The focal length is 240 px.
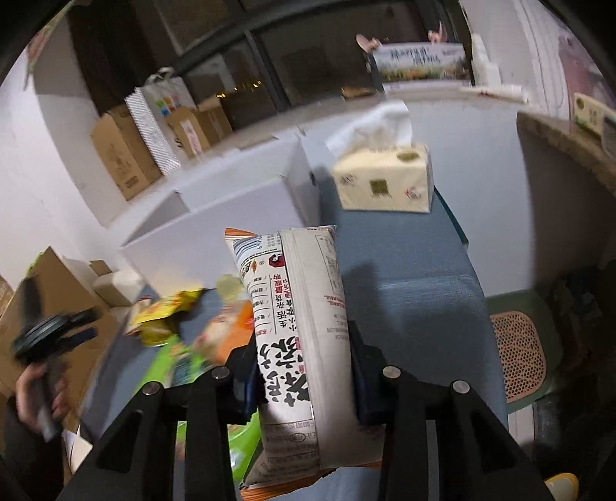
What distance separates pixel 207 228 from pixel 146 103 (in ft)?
2.652

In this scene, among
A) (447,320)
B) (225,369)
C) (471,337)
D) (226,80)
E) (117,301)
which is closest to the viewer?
(225,369)

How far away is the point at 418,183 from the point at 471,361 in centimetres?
21.4

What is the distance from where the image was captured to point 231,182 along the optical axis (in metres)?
0.422

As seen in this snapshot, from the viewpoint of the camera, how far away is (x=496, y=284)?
56.8 cm

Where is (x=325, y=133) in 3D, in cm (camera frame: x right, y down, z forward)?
(4.2, -25.3, 40.1)

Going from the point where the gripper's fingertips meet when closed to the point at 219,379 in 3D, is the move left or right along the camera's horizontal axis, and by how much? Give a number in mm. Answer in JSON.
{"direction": "left", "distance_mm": 30}

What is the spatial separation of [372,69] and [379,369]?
2.713 ft

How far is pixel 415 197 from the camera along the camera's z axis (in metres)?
0.276

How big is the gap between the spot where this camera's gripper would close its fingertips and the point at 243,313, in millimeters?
116

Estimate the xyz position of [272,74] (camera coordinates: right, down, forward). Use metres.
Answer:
(-0.126, -0.772, 0.715)

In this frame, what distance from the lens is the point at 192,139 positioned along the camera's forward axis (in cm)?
74.6

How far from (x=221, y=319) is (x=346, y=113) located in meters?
0.409

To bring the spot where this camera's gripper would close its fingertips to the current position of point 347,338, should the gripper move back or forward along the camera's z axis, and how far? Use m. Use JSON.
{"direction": "back", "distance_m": 0.034}

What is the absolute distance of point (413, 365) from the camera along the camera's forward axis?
0.543 ft

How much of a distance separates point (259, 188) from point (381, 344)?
7.21 inches

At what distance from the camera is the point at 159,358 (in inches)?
7.19

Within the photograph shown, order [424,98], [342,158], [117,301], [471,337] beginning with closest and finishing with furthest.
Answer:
[471,337] → [342,158] → [424,98] → [117,301]

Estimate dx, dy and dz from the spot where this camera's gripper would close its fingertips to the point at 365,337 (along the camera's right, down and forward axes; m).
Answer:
(0.054, 0.027, 0.072)

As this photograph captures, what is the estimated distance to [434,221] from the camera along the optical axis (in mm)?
273

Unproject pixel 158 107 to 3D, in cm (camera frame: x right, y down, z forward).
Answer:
(-56.9, -62.3, 64.3)

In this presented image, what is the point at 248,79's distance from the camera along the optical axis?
2.471 ft

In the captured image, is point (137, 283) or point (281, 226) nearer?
point (281, 226)

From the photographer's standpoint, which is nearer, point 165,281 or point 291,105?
point 165,281

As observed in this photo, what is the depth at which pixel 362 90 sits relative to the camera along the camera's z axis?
0.545 m

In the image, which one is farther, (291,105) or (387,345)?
(291,105)

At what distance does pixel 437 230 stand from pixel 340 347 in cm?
24.3
